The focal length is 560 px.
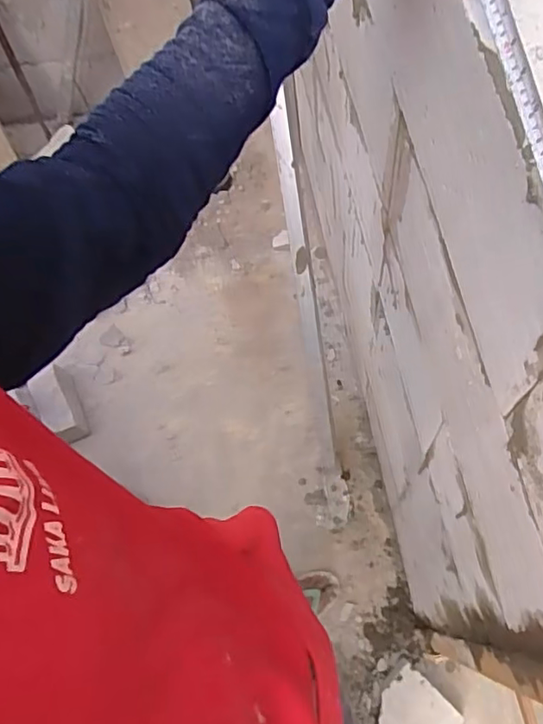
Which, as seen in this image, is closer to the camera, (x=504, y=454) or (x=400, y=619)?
(x=504, y=454)

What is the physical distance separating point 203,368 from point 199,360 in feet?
0.092

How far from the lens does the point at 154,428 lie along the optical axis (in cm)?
161.5

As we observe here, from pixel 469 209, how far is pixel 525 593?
389mm

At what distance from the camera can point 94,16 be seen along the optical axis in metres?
1.749

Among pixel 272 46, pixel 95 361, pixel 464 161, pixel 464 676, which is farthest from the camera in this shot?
pixel 95 361

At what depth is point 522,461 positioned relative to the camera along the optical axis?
471mm

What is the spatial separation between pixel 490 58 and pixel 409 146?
24.4 centimetres

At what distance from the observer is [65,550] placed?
0.905ft

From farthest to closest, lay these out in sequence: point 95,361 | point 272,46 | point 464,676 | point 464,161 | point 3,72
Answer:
point 3,72 > point 95,361 > point 464,676 > point 464,161 > point 272,46

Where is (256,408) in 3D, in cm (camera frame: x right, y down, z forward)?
(-3.0, 13.8, 157.9)

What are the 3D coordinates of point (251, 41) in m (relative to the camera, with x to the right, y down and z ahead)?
(-0.009, -0.229, 0.443)

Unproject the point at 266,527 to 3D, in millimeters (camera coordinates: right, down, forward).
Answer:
(-2, 175, 580)

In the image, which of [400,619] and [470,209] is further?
[400,619]

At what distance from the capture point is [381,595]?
4.364 feet

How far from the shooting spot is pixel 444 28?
0.499 meters

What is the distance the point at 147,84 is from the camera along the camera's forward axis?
0.444 meters

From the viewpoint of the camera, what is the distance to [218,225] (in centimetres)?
184.7

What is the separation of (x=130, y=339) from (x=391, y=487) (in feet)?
2.795

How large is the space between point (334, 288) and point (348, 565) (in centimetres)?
79.5

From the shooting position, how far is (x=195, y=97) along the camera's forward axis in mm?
447

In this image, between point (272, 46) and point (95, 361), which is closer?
point (272, 46)

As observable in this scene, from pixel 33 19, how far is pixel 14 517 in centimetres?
191.0
